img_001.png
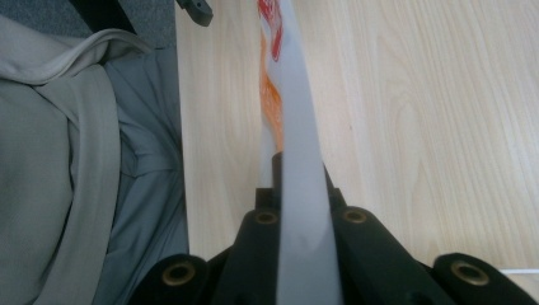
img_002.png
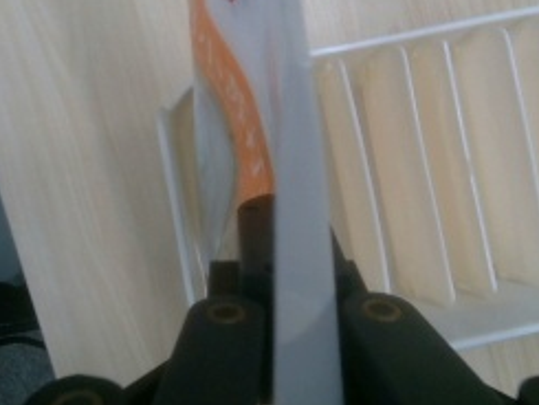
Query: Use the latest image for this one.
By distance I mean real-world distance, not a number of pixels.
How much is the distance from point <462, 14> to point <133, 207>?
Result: Approximately 0.230 m
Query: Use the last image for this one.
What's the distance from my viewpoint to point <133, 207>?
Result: Approximately 0.281 m
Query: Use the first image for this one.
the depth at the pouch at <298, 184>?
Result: Approximately 0.085 m
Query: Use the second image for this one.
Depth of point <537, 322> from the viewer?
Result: Approximately 0.208 m
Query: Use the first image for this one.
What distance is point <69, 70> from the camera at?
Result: Approximately 0.364 m
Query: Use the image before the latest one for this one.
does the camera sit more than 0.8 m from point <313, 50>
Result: Nope
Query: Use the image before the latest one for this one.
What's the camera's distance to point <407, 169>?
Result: Approximately 0.301 m
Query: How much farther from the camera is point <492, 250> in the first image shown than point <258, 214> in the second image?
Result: 0.180 m
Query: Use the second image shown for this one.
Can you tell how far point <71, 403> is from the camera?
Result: Approximately 0.058 m
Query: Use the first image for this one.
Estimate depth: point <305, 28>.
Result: Approximately 0.330 m
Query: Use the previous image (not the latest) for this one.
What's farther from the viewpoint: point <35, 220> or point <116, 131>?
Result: Point <116, 131>
